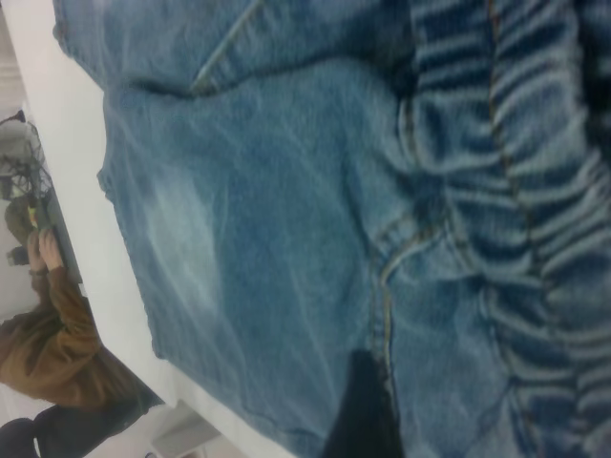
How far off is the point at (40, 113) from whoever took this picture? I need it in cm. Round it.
77 centimetres.

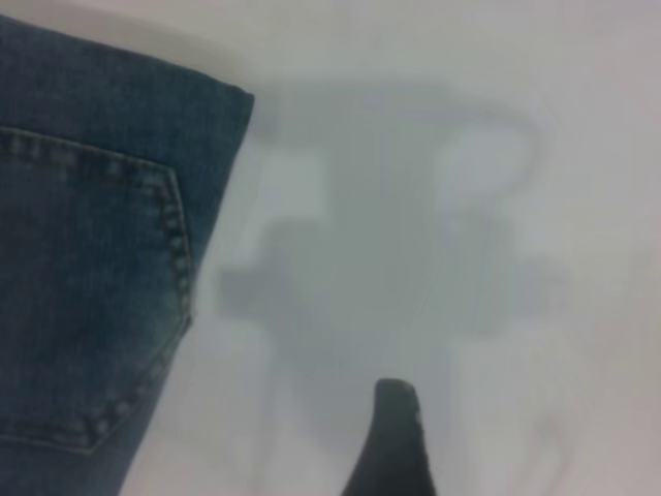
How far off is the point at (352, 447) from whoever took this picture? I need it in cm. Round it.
29 centimetres.

